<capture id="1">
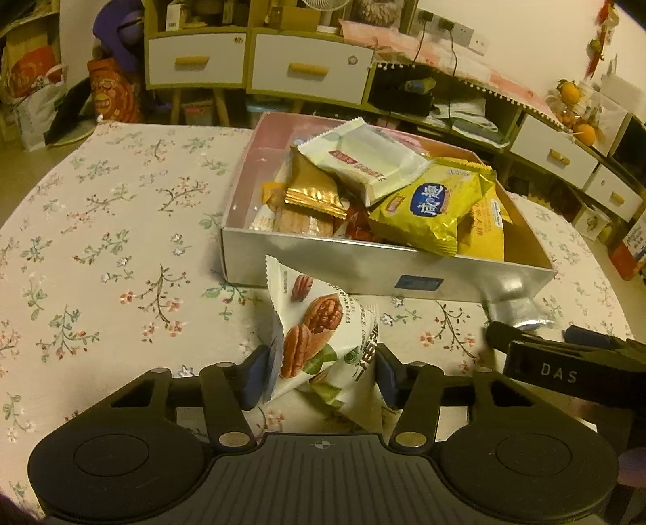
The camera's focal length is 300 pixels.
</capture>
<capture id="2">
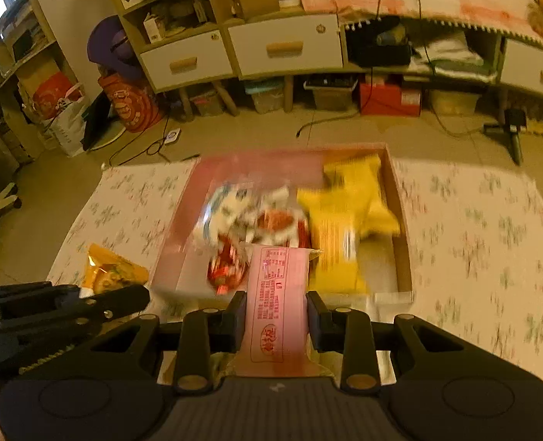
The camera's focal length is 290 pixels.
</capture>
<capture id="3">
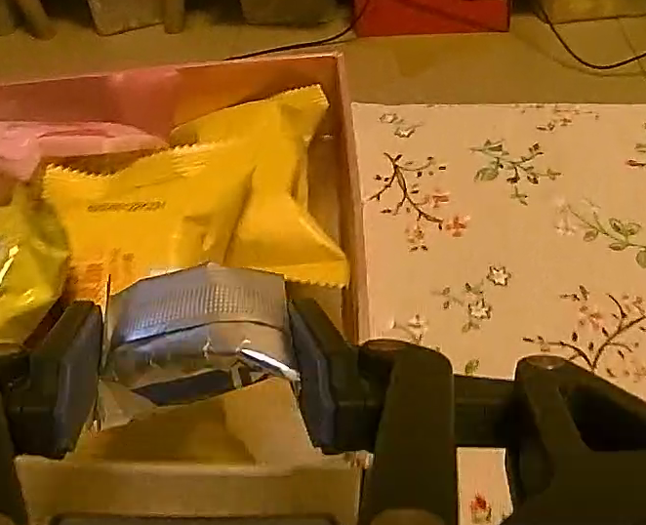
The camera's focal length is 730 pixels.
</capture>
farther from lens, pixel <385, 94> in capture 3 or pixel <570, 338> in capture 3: pixel <385, 94> in capture 3
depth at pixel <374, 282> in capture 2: 11in
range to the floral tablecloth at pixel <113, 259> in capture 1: 8in
